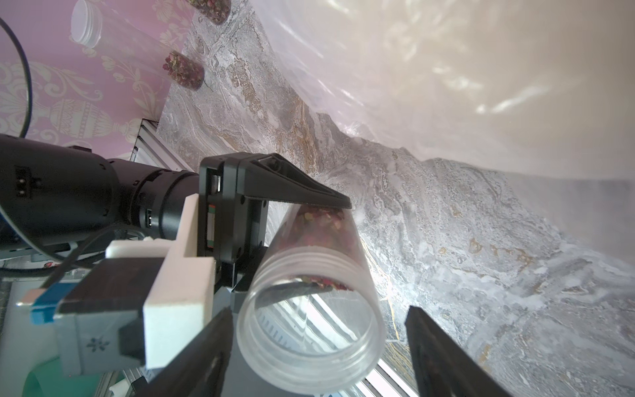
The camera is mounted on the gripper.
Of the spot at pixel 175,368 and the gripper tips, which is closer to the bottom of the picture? The spot at pixel 175,368 is nearer the bottom of the picture than the gripper tips.
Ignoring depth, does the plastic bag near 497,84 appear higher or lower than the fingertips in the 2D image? The plastic bag near 497,84 is higher in the 2D image.
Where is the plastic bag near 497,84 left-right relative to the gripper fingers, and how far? Estimate: 1.5 inches right.
